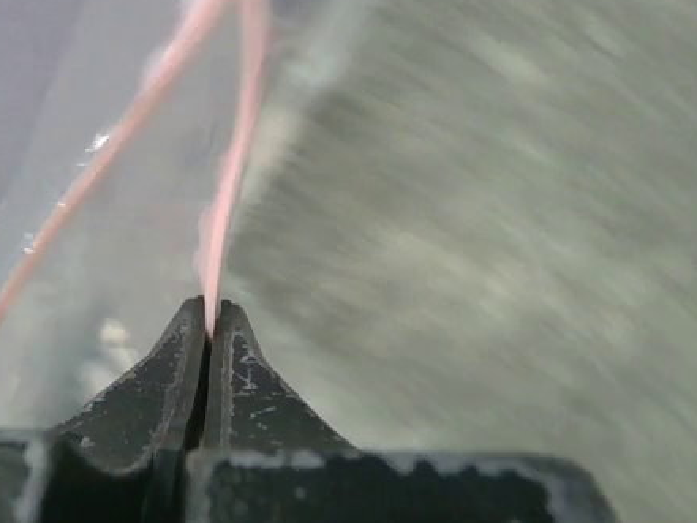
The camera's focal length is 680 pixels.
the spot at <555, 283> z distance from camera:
16 in.
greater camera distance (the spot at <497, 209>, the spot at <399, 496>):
The spot at <497, 209>.
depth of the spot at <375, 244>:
17 in.
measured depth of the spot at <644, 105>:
16 in.
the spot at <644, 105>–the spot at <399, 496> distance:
17 in.
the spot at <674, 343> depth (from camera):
16 in.
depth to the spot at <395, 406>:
17 in.
